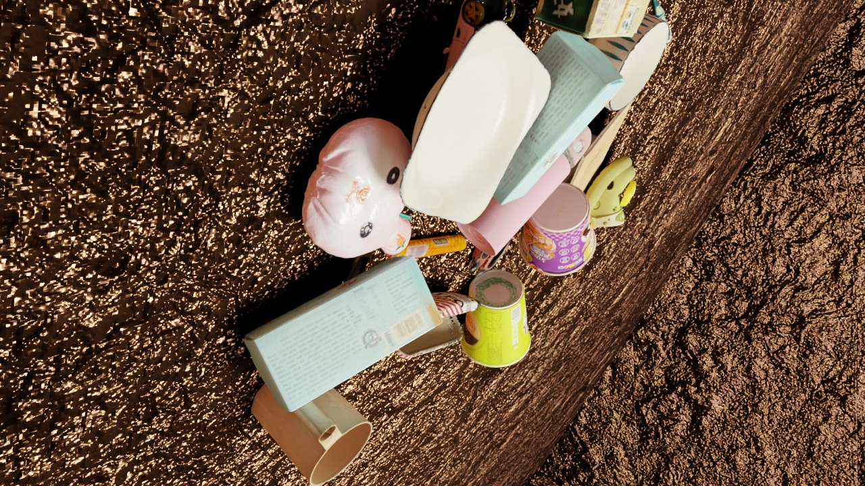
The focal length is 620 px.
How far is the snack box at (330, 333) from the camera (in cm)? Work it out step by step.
Edges: (260, 376), (428, 287)
True size ≈ 18.0 cm
Apparent size = √((428 - 260)² + (376 - 287)²) = 190 px
Depth = focal length × true size / apparent size = 620 × 18.0 / 190 = 58.7 cm
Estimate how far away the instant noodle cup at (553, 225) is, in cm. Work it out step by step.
Edges: (562, 183), (562, 275)
True size ≈ 12.9 cm
Apparent size = 275 - 183 = 92 px
Depth = focal length × true size / apparent size = 620 × 12.9 / 92 = 86.9 cm
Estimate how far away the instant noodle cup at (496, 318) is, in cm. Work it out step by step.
Edges: (496, 269), (496, 367)
True size ≈ 14.9 cm
Apparent size = 367 - 269 = 98 px
Depth = focal length × true size / apparent size = 620 × 14.9 / 98 = 94.3 cm
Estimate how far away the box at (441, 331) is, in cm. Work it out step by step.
Edges: (449, 292), (409, 358)
True size ≈ 10.1 cm
Apparent size = √((449 - 409)² + (358 - 292)²) = 77 px
Depth = focal length × true size / apparent size = 620 × 10.1 / 77 = 81.3 cm
